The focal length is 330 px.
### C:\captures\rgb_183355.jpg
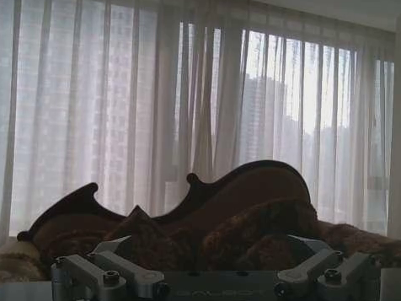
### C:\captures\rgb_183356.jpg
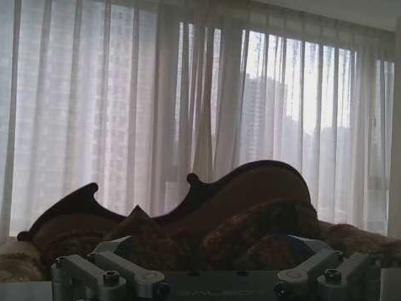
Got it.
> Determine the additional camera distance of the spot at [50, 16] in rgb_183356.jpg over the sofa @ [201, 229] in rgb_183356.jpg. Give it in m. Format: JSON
{"answer_m": 0.46}
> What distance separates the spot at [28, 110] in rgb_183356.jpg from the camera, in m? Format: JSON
{"answer_m": 2.18}
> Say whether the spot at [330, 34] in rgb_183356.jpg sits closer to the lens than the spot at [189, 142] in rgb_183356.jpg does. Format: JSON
{"answer": false}
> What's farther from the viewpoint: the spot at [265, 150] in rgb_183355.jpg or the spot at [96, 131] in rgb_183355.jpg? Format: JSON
{"answer": "spot at [265, 150] in rgb_183355.jpg"}
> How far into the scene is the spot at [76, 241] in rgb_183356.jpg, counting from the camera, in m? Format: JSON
{"answer_m": 1.43}
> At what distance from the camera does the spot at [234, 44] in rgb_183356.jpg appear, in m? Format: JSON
{"answer_m": 2.69}
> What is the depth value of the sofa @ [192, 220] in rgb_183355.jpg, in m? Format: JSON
{"answer_m": 1.84}
